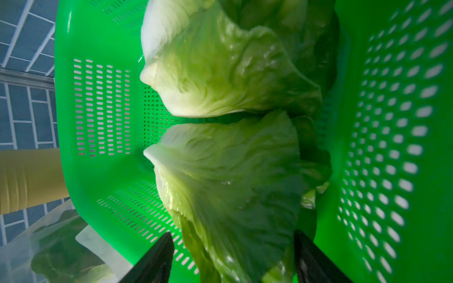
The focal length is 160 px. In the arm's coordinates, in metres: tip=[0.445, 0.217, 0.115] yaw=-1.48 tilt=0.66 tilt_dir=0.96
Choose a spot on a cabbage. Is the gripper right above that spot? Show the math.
Cabbage: at (217, 69)
Spot straight below the gripper: (229, 237)
Offset right in the image: about -0.008 m
Offset up in the image: about 0.092 m
Image right, in the arm's axes = (cos(yaw), sin(yaw)) = (cos(-1.48), sin(-1.48)) = (0.091, -0.996)
Image up, in the arm's axes = (-sin(yaw), cos(yaw)) = (0.996, 0.091)
Move = offset right * image right + offset up * image up = -0.008 * (0.091, -0.996) + 0.092 * (0.996, 0.091) = (0.091, 0.016) m
Goal = tip + move = (0.445, 0.217) + (0.091, 0.016) = (0.536, 0.233) m
Distance to move = sqrt(0.091^2 + 0.016^2) = 0.092 m
Lined up (within 0.02 m)? 0.092 >= 0.02, so no
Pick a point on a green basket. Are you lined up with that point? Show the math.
Green basket: at (386, 121)
Spot straight below the gripper: (229, 237)
Offset right in the image: about 0.077 m
Offset up in the image: about 0.065 m
Image right, in the arm's axes = (cos(yaw), sin(yaw)) = (cos(-1.48), sin(-1.48)) = (0.091, -0.996)
Image up, in the arm's axes = (-sin(yaw), cos(yaw)) = (0.996, 0.091)
Move = offset right * image right + offset up * image up = 0.077 * (0.091, -0.996) + 0.065 * (0.996, 0.091) = (0.072, -0.071) m
Goal = tip + move = (0.445, 0.217) + (0.072, -0.071) = (0.517, 0.146) m
Distance to move = sqrt(0.072^2 + (-0.071)^2) = 0.101 m
Lined up (within 0.02 m)? 0.101 >= 0.02, so no
